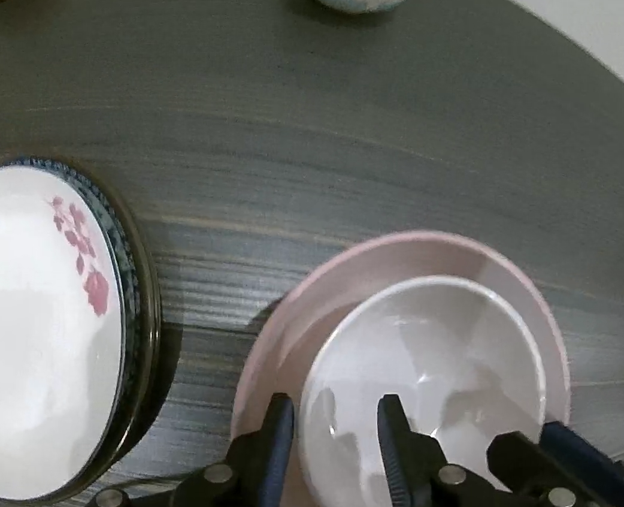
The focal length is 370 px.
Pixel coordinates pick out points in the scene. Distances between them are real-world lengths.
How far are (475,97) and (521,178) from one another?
7.7 cm

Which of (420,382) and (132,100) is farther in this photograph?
(132,100)

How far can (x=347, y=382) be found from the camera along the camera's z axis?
147mm

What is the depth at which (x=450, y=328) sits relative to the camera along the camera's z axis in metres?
0.150

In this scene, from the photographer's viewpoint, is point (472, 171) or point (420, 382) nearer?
point (420, 382)

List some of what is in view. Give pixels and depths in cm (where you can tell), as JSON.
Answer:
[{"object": "pink plate", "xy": [466, 257]}, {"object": "white bowl", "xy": [430, 347], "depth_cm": 15.3}]

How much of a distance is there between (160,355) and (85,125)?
153 mm

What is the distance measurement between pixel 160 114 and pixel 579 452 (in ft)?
0.986

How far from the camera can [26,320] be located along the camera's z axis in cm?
15.3

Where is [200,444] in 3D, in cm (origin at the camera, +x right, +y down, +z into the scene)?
(-5.9, 9.6, 16.6)

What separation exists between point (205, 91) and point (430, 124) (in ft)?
0.508

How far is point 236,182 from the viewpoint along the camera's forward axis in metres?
0.206

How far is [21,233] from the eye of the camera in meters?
0.156

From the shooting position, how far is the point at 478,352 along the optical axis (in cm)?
14.9

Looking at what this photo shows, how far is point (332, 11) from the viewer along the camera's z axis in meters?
0.257

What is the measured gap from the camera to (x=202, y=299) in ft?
0.610

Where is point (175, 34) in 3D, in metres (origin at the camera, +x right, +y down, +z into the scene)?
(-0.100, -0.163, 0.224)

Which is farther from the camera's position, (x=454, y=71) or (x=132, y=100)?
(x=454, y=71)
